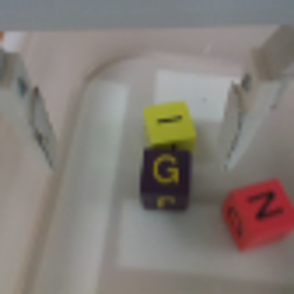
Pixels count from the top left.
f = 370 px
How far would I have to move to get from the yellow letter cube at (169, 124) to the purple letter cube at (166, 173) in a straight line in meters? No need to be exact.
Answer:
0.04 m
